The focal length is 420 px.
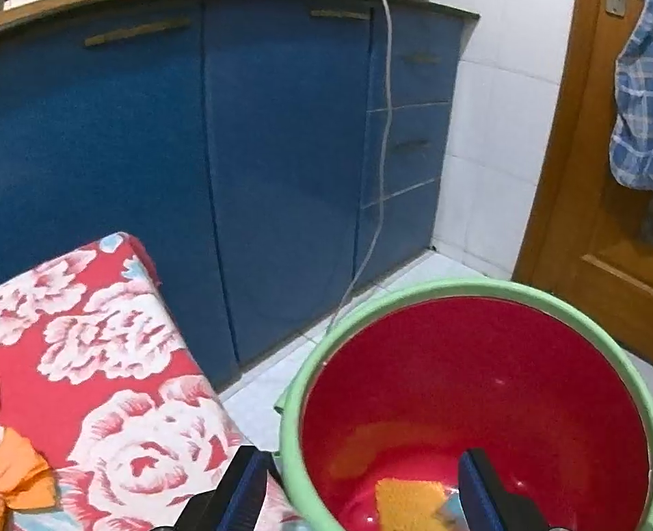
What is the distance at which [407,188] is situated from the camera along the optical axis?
44.19 inches

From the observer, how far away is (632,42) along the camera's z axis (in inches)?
25.92

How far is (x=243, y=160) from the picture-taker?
2.288 ft

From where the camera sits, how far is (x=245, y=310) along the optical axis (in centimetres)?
84.8

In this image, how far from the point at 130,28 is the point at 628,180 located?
986mm

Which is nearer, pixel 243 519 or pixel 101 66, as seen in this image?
pixel 243 519

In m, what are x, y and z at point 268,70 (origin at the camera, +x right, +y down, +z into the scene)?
(-0.101, -0.328, 0.651)

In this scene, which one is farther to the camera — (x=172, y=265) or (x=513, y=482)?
(x=172, y=265)

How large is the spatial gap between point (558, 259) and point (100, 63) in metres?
1.132

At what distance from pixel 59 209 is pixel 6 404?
1.200 feet

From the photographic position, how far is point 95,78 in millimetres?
453

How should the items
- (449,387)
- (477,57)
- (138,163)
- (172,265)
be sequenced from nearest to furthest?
(449,387) < (138,163) < (172,265) < (477,57)

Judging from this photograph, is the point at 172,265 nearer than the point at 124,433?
No

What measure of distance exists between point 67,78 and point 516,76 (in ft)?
3.317

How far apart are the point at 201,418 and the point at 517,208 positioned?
1.137 metres

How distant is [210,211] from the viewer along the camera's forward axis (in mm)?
688

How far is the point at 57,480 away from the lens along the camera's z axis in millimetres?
159

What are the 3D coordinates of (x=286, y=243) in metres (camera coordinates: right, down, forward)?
(-0.082, -0.046, 0.860)

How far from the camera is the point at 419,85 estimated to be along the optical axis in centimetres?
97.1

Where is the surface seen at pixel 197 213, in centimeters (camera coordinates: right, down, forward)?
(-21.1, -9.0, 67.1)

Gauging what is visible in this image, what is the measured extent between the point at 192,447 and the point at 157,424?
2.5 cm

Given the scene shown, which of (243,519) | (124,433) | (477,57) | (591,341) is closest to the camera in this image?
(243,519)

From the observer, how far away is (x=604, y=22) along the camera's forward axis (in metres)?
0.717
